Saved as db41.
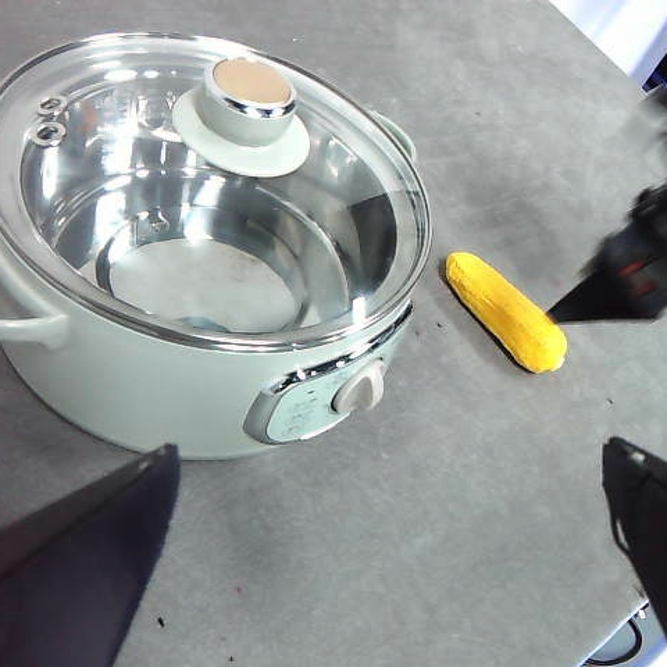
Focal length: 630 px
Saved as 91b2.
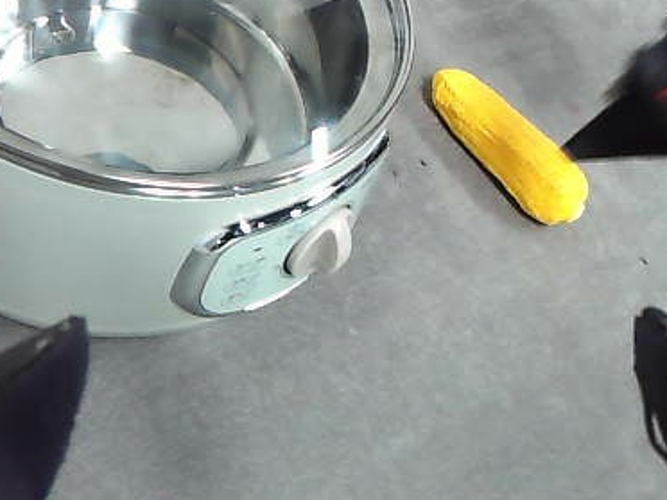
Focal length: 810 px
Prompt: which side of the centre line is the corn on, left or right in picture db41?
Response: right

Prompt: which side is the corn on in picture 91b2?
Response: right

